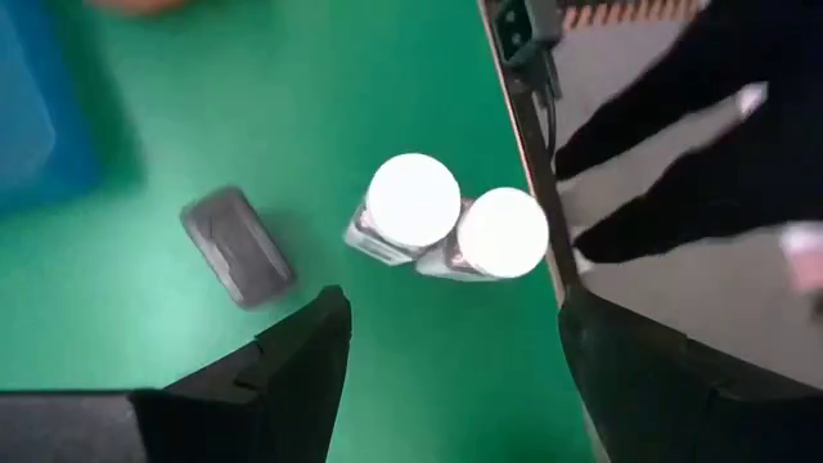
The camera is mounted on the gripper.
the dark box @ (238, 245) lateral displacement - Left: 95 millimetres.
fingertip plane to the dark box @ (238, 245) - 88 millimetres.
